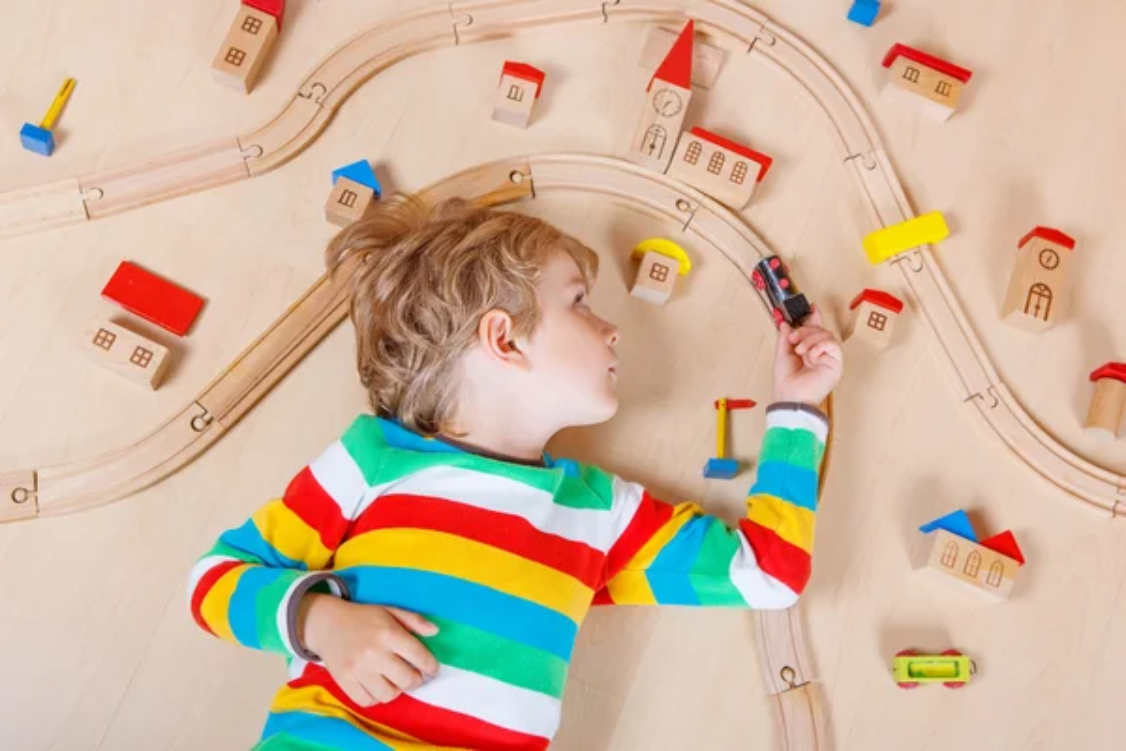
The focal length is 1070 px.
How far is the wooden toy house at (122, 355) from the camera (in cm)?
113.7
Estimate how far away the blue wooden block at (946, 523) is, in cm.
113.4
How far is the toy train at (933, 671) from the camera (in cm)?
110.4
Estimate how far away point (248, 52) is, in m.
1.249
